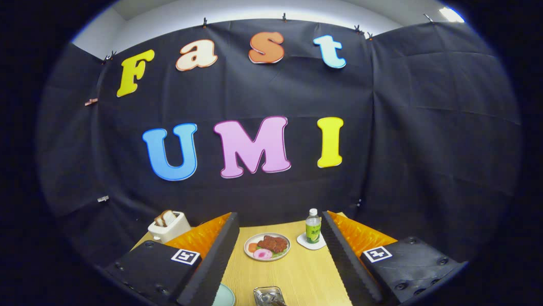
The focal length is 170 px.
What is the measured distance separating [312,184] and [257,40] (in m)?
0.92

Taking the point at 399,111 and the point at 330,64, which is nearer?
the point at 399,111

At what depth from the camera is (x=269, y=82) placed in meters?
0.74

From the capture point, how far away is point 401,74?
592 millimetres

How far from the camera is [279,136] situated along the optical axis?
787 mm

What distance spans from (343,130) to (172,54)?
1.06m

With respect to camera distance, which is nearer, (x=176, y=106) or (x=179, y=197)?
(x=176, y=106)

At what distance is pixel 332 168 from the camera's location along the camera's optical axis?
2.788 ft

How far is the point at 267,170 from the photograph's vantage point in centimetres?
80.9

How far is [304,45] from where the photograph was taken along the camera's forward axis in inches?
28.05

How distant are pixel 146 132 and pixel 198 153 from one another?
345 millimetres

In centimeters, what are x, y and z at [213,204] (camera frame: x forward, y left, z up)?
(81.6, 30.9, -31.2)

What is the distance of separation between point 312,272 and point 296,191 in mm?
488

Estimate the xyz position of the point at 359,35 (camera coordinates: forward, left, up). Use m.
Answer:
(0.715, -0.561, 0.880)

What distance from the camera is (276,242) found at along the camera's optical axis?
615 millimetres

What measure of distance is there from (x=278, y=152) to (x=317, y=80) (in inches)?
18.20

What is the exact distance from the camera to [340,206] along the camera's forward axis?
35.33 inches

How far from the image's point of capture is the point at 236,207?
0.83m

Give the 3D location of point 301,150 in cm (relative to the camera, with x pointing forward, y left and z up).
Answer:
(81.0, -14.5, 1.3)

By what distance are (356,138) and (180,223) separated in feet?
3.38
